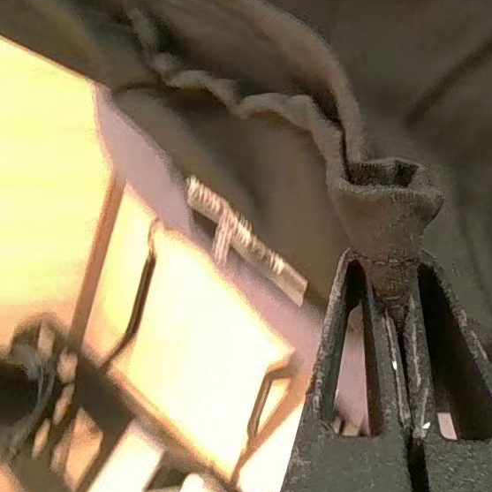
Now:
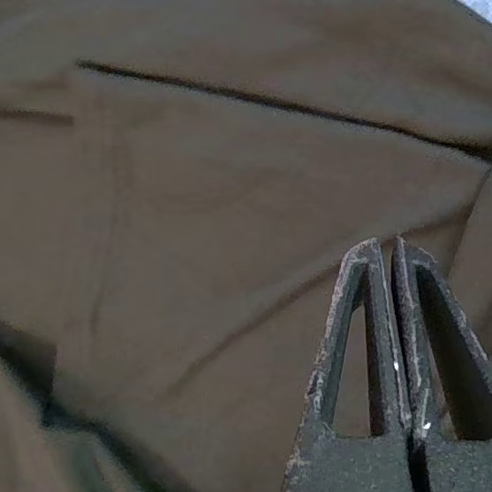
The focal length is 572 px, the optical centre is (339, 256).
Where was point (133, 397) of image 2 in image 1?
[367, 131]
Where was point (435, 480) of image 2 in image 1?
on the gripper
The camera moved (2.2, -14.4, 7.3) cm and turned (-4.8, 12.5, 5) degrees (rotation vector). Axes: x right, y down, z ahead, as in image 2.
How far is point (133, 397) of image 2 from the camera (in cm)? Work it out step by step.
In image 1: (367, 131)
Lens distortion: small
Corrected for the turn = (367, 131) rotated by (4.8, -12.5, -5) degrees = (227, 81)
Disparity in y = 81 - 397 = -316 px
Pixels from centre = 81 - 256 = -175 px
Depth = (focal length * move down - pixels from centre * move ahead) / disparity = (572 * (-14.4) - (-175) * 7.3) / (-316) = (-8236.8 - (-1277.5)) / (-316) = -6959.3 / (-316) = 22.0 cm
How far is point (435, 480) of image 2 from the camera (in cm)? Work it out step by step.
In image 1: it moves with the camera, so can't triangulate
Depth by eye: about 7.5 cm
